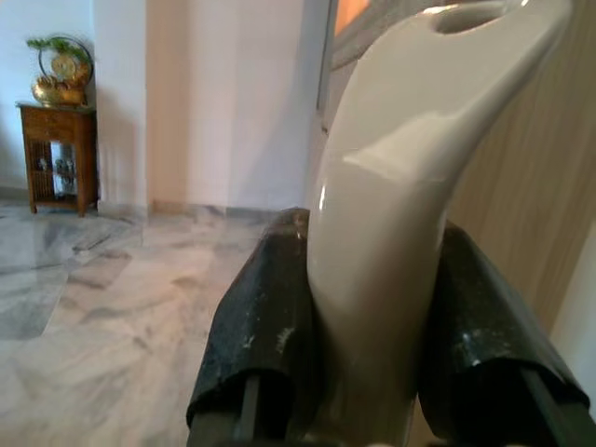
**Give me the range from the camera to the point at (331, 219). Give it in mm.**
Roughly 58 millimetres.

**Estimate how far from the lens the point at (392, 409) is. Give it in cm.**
Roughly 6.6 centimetres.

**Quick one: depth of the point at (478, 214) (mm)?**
Roughly 833 millimetres.

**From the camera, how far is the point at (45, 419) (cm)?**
Roughly 102.6 centimetres.

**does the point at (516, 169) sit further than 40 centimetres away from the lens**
Yes.

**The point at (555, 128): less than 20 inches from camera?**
No.

